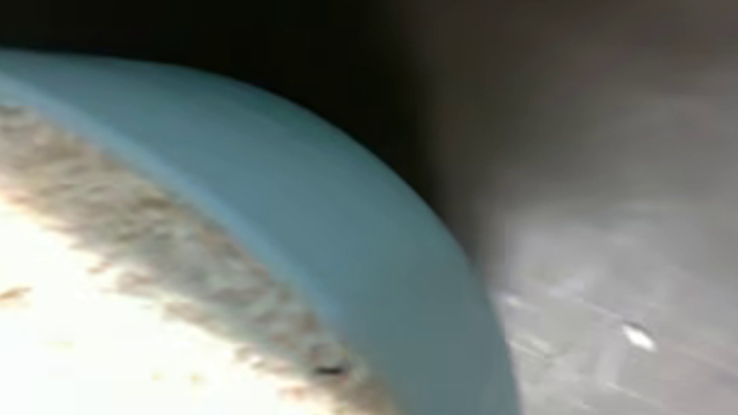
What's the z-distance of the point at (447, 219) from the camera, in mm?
133 mm.

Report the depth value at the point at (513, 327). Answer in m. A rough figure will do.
0.14 m.

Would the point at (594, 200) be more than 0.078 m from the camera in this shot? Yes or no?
Yes.

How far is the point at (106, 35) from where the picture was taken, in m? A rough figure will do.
0.13 m.

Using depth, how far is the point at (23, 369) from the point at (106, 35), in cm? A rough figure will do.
6 cm.

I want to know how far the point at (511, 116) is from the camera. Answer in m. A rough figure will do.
0.13 m.

